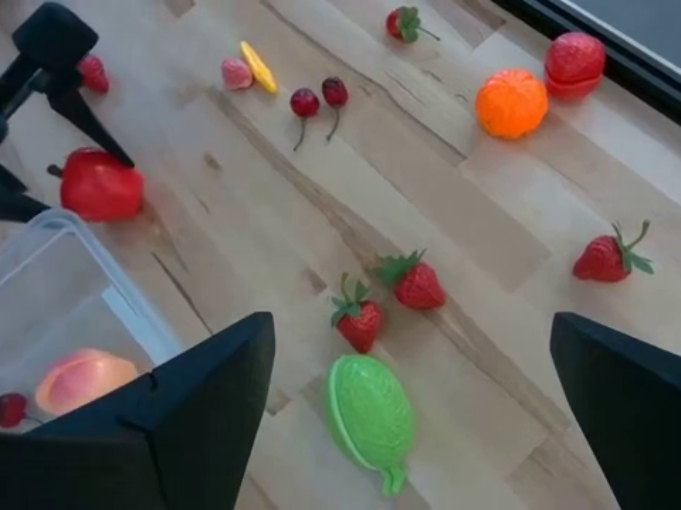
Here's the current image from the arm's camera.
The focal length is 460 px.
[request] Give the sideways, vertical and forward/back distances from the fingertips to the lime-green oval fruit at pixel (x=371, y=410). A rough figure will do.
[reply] Left by 2 cm / down by 12 cm / forward by 12 cm
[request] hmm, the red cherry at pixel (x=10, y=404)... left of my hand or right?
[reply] Left
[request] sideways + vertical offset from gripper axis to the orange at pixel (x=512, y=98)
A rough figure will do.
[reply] Right by 8 cm / up by 4 cm
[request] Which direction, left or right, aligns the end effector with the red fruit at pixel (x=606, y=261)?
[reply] Right
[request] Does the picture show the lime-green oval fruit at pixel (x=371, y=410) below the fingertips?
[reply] Yes
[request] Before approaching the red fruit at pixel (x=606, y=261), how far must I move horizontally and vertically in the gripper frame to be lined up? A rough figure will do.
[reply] Right by 13 cm / down by 5 cm
